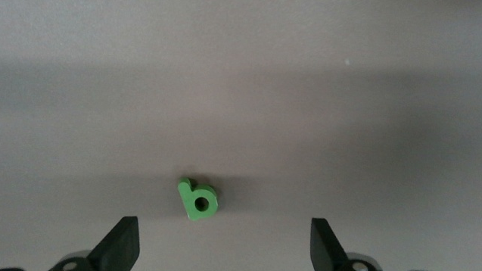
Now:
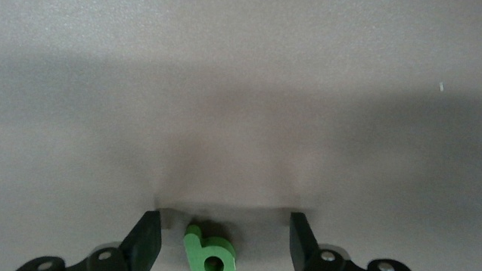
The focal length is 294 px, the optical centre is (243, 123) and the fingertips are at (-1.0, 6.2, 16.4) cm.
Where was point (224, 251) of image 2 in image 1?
[208, 193]
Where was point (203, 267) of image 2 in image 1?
[194, 206]
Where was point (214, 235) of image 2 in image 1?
[200, 182]
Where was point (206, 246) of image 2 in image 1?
[194, 190]
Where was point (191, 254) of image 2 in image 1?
[185, 197]
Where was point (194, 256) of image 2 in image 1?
[187, 198]
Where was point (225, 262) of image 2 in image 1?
[209, 200]
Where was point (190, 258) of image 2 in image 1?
[184, 200]
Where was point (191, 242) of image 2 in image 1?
[183, 188]
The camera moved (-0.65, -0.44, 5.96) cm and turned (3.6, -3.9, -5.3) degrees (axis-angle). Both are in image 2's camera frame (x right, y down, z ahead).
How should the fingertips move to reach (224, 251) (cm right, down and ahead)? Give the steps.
In image 1: (208, 193)
Lens distortion: small
With the camera's turn undone = (208, 193) rotated by (-3.6, 3.9, 5.3) degrees = (221, 210)
Disparity in y = 210 − 251 = -41 px
Pixels from centre = 210 − 123 = 87 px
Depth = (focal length × move down − pixels from centre × move ahead) / disparity = (294 × (-0.44) − 87 × 5.96) / (-41) = (-129.36 − 518.52) / (-41) = -647.88 / (-41) = 15.8 cm
Right of the camera = (x − centre x) × depth / focal length = (224 − 243) × 15.8 / 294 = -1.0 cm
Down from the camera = (y − centre y) × depth / focal length = (251 − 123) × 15.8 / 294 = 6.9 cm
Offset = (right, down, depth) − fingertips = (-1.0, 6.9, 15.8) − (-1.0, 6.2, 16.4) = (0.0, 0.7, -0.6) cm
Between the fingers? yes
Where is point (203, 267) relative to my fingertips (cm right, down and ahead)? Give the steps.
In image 1: (194, 206)
Lens distortion: small
With the camera's turn undone = (194, 206) rotated by (-3.6, 3.9, 5.3) degrees = (205, 221)
Disparity in y = 221 − 267 = -46 px
Pixels from centre = 221 − 123 = 98 px
Depth = (focal length × move down − pixels from centre × move ahead) / disparity = (294 × (-0.44) − 98 × 5.96) / (-46) = (-129.36 − 584.08) / (-46) = -713.44 / (-46) = 15.5 cm
Right of the camera = (x − centre x) × depth / focal length = (203 − 243) × 15.5 / 294 = -2.1 cm
Down from the camera = (y − centre y) × depth / focal length = (267 − 123) × 15.5 / 294 = 7.6 cm
Offset = (right, down, depth) − fingertips = (-2.1, 7.6, 15.5) − (-1.0, 6.2, 16.4) = (-1.1, 1.4, -0.9) cm
Between the fingers? maybe
